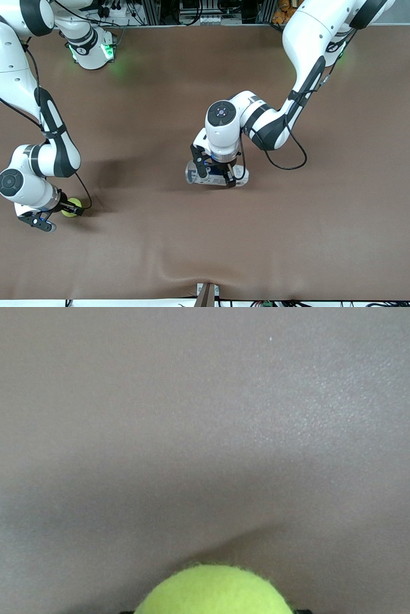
pixel column 395, row 484 depth (from camera) (millimeters)	154
range to pixel column 285, row 592 (millimeters)	159
pixel column 92, row 562 depth value (millimeters)	168
